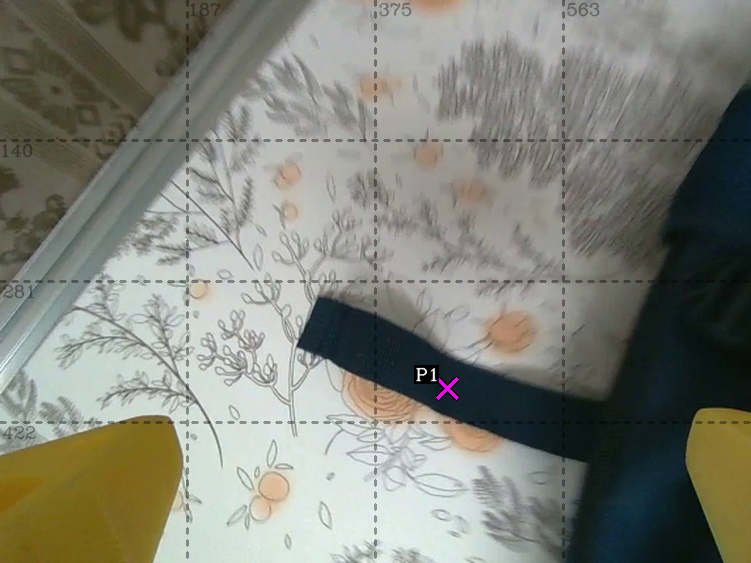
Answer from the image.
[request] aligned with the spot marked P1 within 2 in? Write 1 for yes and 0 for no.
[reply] 0
